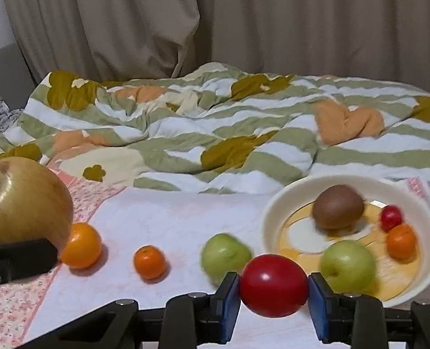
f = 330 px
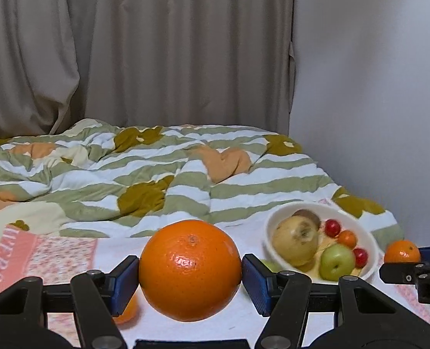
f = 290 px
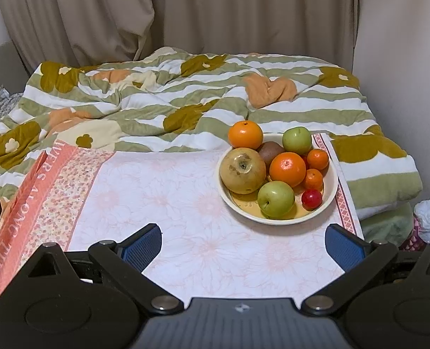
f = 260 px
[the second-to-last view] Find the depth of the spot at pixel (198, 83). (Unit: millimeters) 1467 millimetres
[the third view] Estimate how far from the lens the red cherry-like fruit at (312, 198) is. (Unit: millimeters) 382 millimetres
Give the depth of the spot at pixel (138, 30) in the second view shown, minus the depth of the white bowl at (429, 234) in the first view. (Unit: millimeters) 937 millimetres
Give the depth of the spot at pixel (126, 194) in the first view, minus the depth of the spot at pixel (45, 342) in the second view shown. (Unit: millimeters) 469 millimetres
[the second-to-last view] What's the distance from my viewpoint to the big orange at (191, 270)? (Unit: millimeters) 123 millimetres
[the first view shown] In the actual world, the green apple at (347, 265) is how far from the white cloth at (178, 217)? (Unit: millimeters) 236 millimetres
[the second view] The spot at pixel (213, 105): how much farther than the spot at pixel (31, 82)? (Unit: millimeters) 485 millimetres
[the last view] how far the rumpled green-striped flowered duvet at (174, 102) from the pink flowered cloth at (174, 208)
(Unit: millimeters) 695 millimetres
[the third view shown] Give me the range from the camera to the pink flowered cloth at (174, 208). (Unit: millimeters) 432 millimetres
